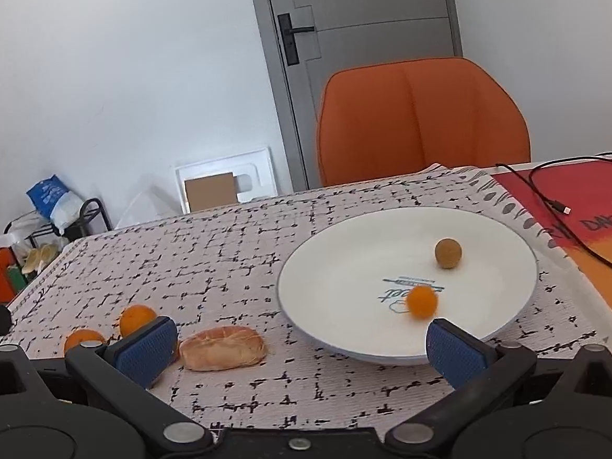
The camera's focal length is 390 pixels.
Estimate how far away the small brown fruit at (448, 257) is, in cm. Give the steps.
Actual size ≈ 2.8 cm
Endpoints: (448, 238), (448, 270)
Size in pixels = 270 - 238 = 32 px
Distance = focal length * actual size / size in pixels = 390 * 2.8 / 32 = 34.1 cm
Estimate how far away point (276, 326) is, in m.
0.318
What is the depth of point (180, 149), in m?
1.779
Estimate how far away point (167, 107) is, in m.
1.699
